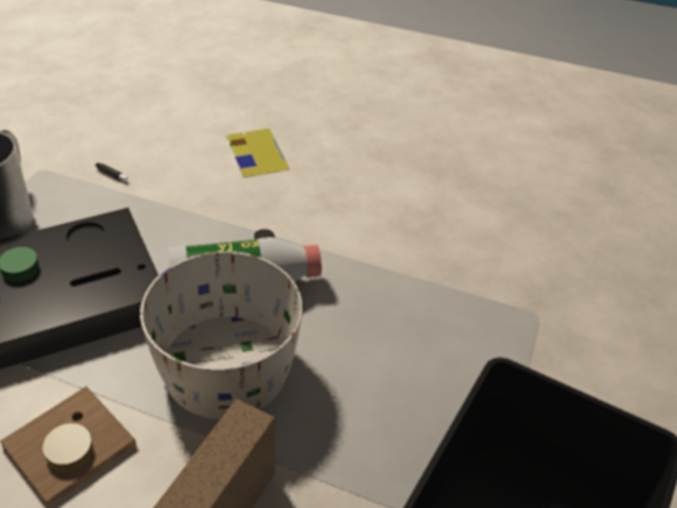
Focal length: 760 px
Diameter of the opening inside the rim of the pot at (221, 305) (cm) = 12.1
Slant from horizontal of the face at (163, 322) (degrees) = 81
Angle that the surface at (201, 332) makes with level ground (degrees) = 0
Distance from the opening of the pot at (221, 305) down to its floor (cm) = 6.9
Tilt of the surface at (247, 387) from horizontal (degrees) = 83
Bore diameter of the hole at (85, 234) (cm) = 3.6
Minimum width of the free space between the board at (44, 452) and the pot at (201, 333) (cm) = 4.4
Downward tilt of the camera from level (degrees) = 42
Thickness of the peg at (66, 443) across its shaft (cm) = 3.4
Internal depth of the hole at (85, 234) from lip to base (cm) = 0.5
